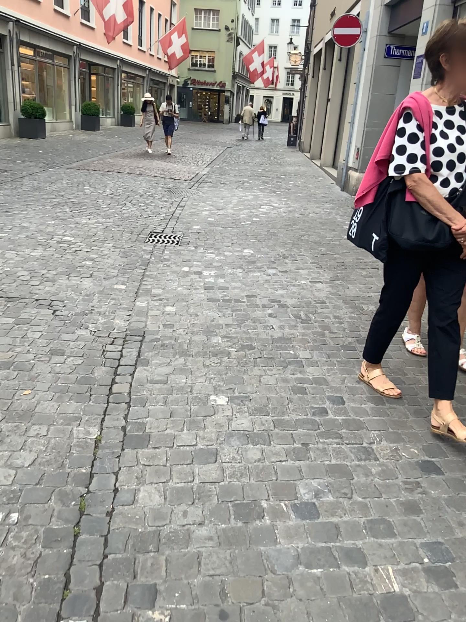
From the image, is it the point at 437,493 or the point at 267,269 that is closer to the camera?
the point at 437,493

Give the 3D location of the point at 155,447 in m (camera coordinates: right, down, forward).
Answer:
(-0.32, 0.59, 2.15)

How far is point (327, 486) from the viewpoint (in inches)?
77.6

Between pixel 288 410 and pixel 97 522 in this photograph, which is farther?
pixel 288 410

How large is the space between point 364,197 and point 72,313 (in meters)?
2.08

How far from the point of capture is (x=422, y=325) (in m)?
2.90

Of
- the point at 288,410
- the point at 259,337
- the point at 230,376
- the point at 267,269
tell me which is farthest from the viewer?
the point at 267,269

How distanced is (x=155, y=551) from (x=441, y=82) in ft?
6.84

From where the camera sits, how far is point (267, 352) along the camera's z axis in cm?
308

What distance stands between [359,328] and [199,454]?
70.1 inches

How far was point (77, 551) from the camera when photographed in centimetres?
161

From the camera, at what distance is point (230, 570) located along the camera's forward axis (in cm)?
158

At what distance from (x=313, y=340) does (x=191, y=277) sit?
1472 millimetres

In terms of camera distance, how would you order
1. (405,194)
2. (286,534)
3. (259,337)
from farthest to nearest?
(259,337) → (405,194) → (286,534)

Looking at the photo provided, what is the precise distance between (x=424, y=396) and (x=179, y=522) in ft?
4.80

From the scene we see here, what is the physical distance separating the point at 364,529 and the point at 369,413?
774mm

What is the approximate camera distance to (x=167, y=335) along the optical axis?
3254 millimetres

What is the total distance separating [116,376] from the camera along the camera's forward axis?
2701 mm

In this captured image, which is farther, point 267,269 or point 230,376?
point 267,269

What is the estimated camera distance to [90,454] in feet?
6.79

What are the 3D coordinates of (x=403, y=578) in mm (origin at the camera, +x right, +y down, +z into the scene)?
(523, 838, 1579)

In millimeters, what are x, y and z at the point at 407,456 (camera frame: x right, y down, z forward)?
(734, 637, 2154)

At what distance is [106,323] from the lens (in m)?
3.38
